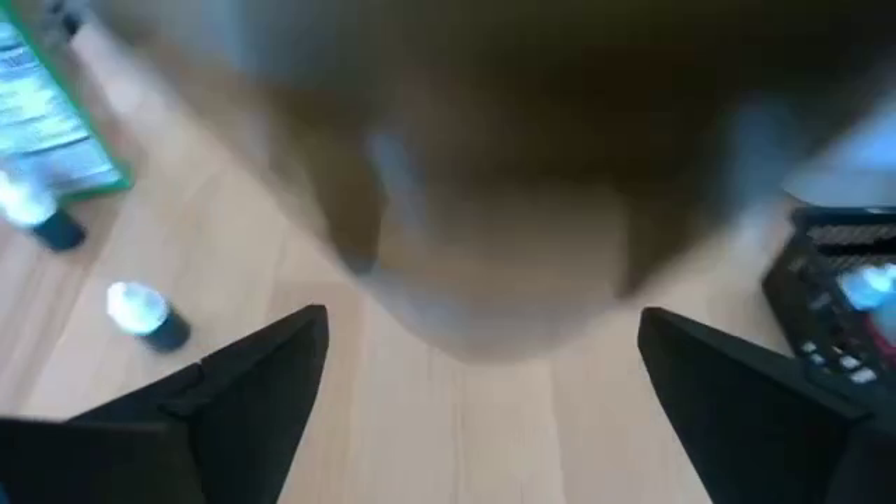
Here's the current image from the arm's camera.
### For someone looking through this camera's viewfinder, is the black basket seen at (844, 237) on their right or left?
right

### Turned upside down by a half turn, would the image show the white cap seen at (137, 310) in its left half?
no

